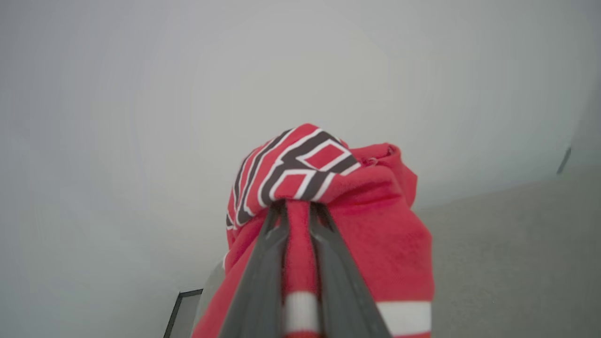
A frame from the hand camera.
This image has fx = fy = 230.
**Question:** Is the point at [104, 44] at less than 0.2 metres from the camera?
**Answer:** no

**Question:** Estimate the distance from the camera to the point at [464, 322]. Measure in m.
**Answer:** 0.308 metres

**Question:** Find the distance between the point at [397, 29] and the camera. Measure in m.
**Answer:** 0.410 metres

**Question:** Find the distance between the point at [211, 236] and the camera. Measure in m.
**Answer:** 0.693 metres

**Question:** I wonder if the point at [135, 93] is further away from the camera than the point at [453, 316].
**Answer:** yes

